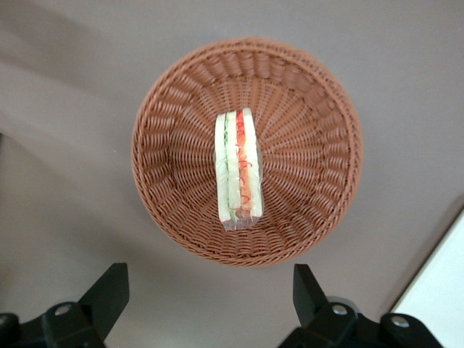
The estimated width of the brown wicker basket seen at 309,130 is 29.0 cm.
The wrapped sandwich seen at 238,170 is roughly 5.0 cm across.
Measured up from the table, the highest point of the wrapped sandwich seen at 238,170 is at 13.1 cm.
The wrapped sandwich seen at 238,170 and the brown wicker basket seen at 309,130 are 13.2 cm apart.
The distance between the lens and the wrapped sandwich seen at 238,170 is 31.4 cm.
